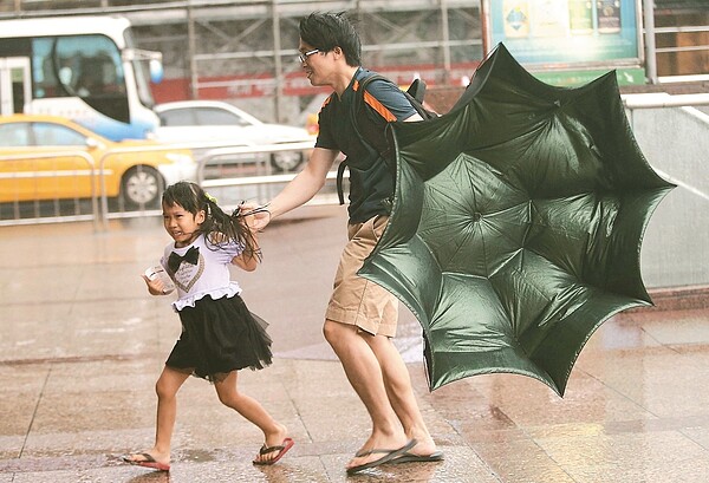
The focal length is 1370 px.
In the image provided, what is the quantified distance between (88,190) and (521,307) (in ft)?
50.0

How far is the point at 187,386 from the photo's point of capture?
731 centimetres

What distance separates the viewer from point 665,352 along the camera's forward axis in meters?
7.60

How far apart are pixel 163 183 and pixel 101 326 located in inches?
462

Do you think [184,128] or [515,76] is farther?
[184,128]

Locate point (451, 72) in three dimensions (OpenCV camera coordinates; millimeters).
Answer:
(2294, -3976, 32312)

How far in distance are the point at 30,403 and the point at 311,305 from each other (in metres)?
3.41

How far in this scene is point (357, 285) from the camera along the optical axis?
536 centimetres

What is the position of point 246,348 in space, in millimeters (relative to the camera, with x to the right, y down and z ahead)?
(-431, 429, 5473)

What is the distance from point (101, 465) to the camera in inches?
223

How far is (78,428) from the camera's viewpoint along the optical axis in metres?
6.43

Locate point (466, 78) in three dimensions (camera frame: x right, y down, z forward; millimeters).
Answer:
(2372, -3464, 29172)

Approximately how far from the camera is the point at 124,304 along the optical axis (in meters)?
10.6

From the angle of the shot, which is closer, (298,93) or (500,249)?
(500,249)

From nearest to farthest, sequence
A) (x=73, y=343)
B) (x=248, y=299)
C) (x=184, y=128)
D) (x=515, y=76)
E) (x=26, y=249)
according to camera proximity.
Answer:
(x=515, y=76) < (x=73, y=343) < (x=248, y=299) < (x=26, y=249) < (x=184, y=128)

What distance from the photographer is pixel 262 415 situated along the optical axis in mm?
5570

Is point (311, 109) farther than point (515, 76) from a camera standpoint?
Yes

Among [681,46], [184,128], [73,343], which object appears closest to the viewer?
[73,343]

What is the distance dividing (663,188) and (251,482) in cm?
190

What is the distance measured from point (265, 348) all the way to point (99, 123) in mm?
21327

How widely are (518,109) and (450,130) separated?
0.27 metres

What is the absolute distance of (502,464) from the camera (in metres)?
5.36

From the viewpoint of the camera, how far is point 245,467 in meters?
5.53
